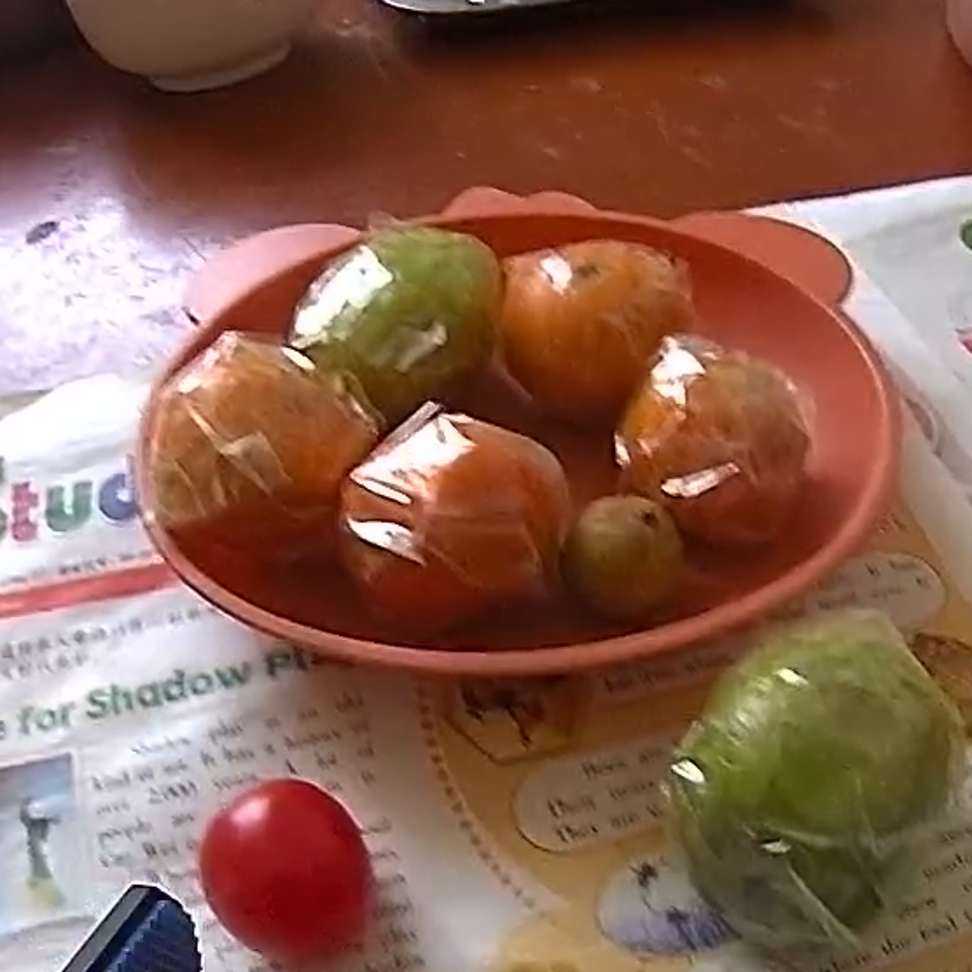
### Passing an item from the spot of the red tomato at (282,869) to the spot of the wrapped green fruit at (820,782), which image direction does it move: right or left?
right

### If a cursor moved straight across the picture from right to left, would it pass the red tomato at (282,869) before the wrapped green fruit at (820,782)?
no

